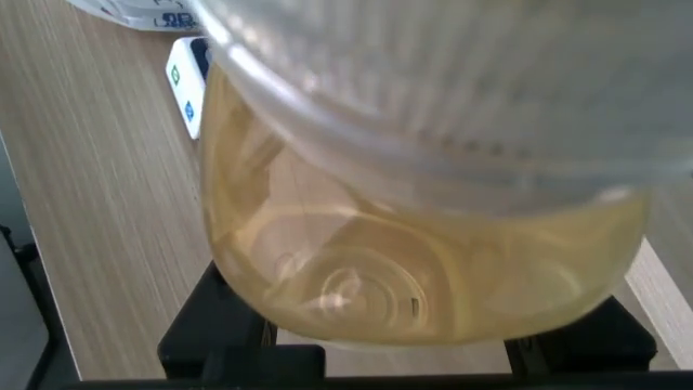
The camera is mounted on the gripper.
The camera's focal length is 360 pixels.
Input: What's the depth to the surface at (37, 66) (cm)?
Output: 33.6
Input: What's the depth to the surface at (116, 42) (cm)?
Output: 38.8
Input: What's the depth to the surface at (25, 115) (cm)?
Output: 31.7
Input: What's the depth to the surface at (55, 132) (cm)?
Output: 32.4
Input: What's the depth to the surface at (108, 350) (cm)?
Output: 28.9
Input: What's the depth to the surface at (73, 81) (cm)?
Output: 34.9
